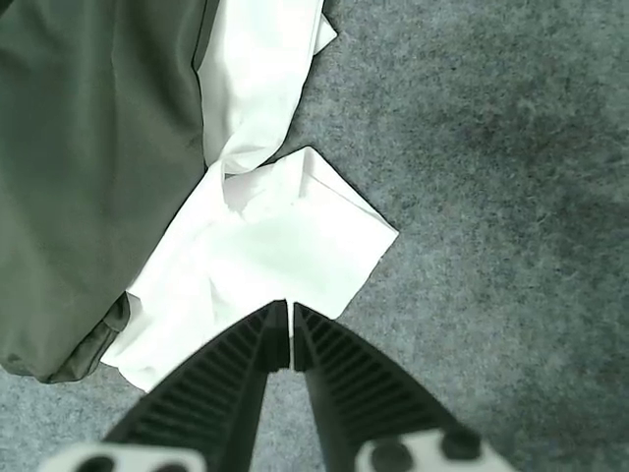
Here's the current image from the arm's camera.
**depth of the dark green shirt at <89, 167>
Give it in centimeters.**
Maybe 21.1 centimeters.

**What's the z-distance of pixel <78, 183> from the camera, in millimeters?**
211 millimeters from the camera.

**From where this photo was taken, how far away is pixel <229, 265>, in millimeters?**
226 millimeters or so.

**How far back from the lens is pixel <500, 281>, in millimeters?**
The depth is 241 millimeters.

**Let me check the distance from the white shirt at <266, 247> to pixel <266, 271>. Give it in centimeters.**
Around 1.3 centimeters, point to point.

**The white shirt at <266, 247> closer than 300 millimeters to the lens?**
Yes.

